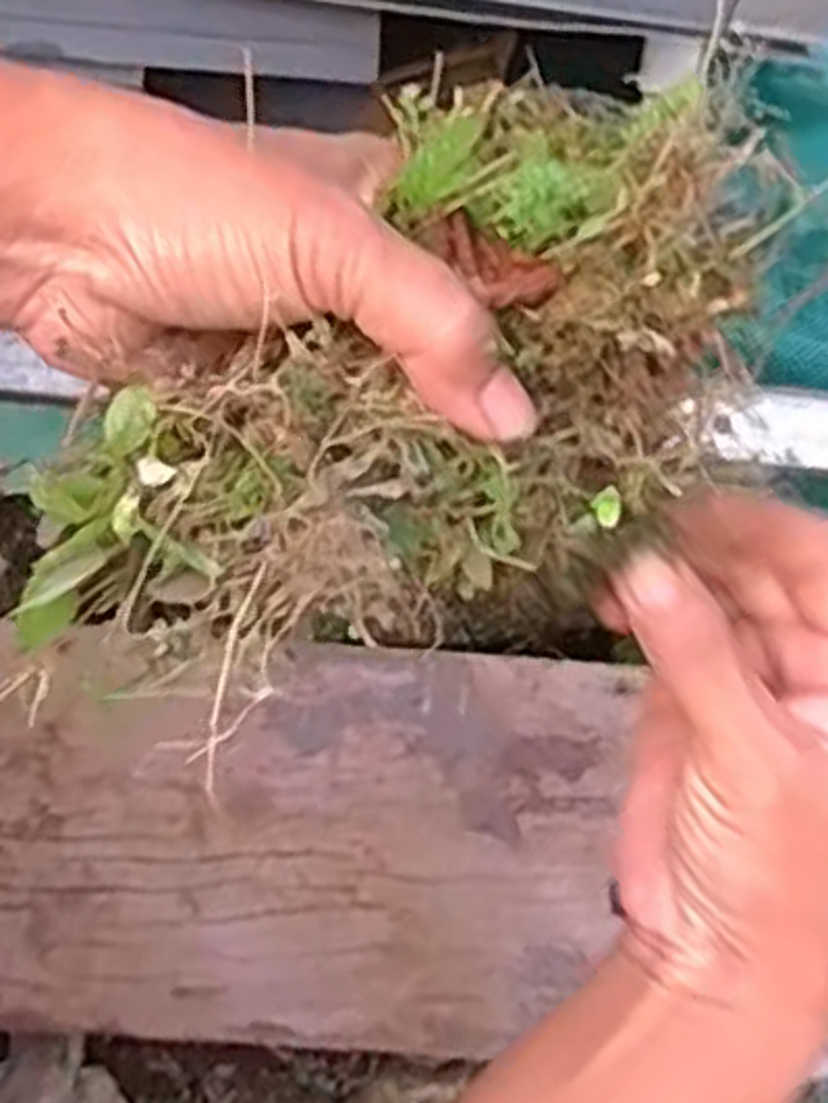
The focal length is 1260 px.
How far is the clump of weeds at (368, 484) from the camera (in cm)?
26.0
